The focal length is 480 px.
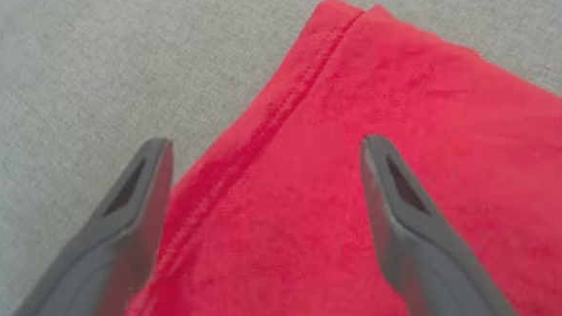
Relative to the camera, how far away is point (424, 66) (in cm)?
19.2

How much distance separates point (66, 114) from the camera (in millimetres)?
272

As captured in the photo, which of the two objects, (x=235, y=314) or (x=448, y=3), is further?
(x=448, y=3)

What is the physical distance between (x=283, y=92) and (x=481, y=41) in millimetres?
105

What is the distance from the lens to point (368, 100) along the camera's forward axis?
194 mm

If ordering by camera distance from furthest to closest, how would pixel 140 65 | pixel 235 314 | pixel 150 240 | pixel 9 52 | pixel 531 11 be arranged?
1. pixel 9 52
2. pixel 140 65
3. pixel 531 11
4. pixel 235 314
5. pixel 150 240

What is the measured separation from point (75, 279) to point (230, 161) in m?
0.126

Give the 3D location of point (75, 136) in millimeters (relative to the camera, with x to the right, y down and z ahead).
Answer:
(-115, -12, 263)

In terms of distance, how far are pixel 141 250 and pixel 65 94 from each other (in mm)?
224

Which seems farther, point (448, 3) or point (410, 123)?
point (448, 3)

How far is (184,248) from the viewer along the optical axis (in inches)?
7.42

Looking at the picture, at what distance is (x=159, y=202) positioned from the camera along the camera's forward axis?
0.321ft

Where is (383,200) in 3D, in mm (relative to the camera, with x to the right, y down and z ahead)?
(20, 8, 91)

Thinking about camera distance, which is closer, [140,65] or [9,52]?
[140,65]

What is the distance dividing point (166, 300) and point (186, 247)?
0.069 feet

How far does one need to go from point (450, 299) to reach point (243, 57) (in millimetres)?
206

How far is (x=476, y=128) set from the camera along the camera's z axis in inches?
6.88

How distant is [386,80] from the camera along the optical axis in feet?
0.640

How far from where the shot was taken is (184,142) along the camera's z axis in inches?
9.44

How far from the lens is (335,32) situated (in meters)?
0.207

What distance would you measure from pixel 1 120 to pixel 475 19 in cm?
28.1

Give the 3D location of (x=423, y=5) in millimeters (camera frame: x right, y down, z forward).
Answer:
(76, -82, 248)

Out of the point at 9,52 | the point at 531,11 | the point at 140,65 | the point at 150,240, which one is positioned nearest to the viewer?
the point at 150,240
